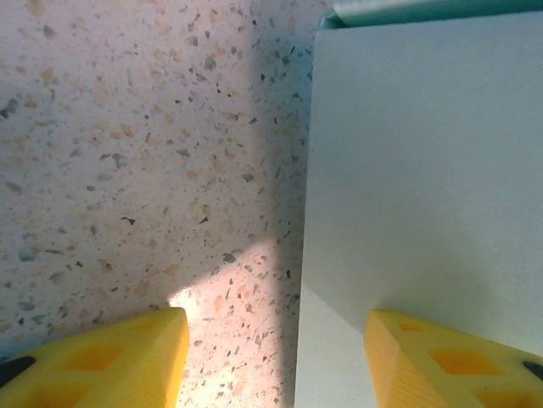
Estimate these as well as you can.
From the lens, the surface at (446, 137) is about 7.5 cm away.
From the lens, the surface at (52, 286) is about 7.4 cm away.
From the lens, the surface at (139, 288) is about 8.8 cm away.
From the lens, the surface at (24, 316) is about 7.1 cm away.
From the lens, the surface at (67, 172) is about 7.3 cm away.
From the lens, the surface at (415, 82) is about 7.6 cm away.
